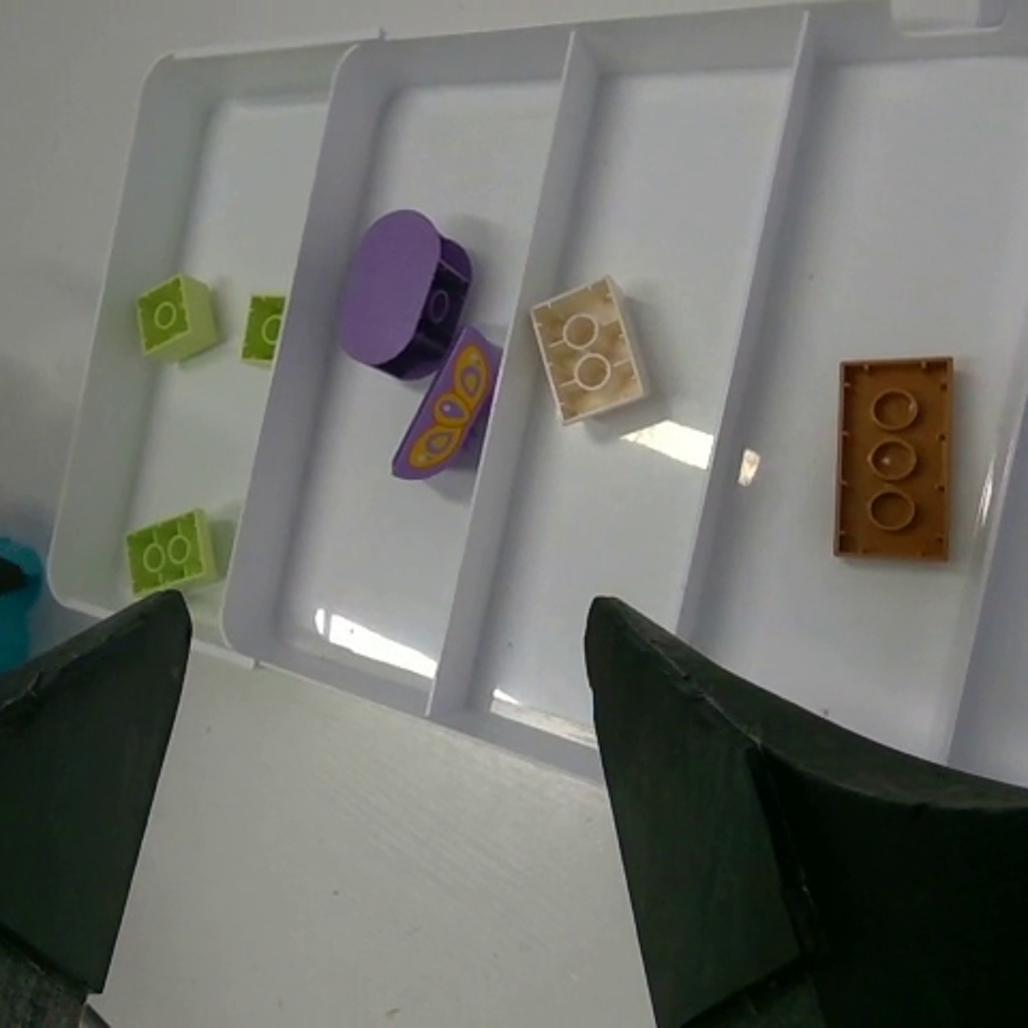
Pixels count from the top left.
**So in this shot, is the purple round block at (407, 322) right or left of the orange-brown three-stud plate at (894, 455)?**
Left

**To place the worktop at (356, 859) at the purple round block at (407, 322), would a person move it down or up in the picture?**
Up

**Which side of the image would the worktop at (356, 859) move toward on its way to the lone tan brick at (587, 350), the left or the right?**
Right

